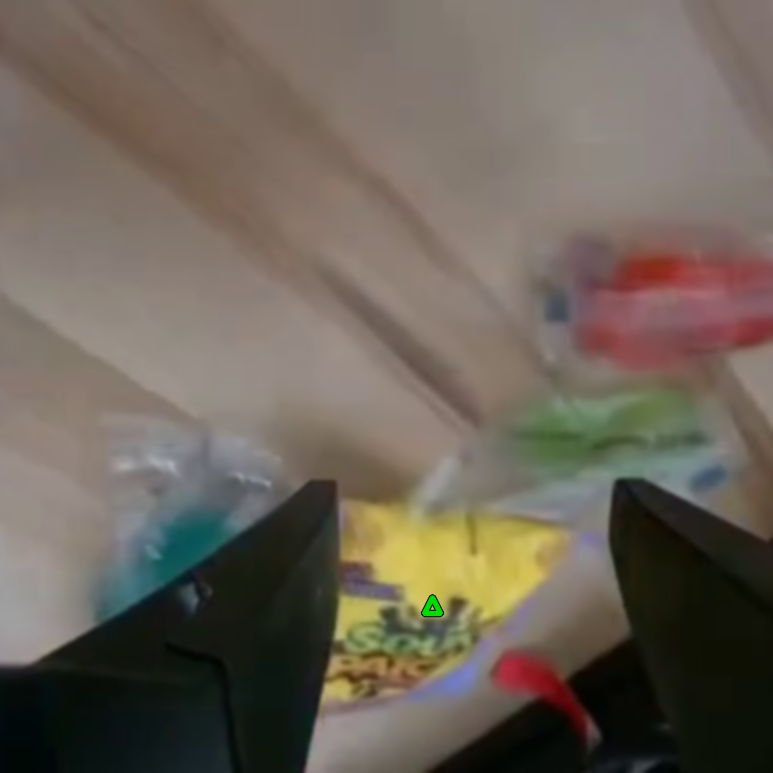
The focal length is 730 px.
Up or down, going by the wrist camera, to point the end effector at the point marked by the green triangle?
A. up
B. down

B

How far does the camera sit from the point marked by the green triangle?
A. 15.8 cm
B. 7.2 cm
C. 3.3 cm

A

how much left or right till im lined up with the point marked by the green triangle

1.0 cm to the left.

